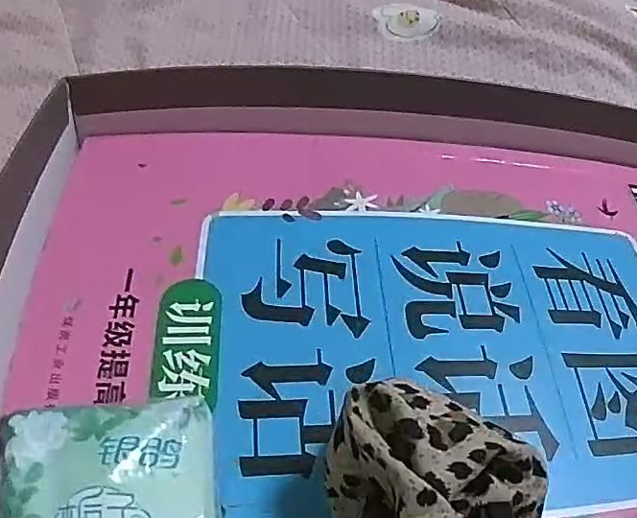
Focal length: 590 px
the point at (25, 91) distance from viewpoint = 24.7 cm
the point at (414, 407) distance from viewpoint = 12.1 cm
the point at (91, 480) distance from viewpoint = 10.9 cm
the point at (425, 443) distance from viewpoint = 11.1 cm
the point at (271, 443) distance from viewpoint = 15.0 cm
the point at (428, 33) distance from viewpoint = 29.6 cm
depth reading for the point at (351, 164) = 23.0 cm
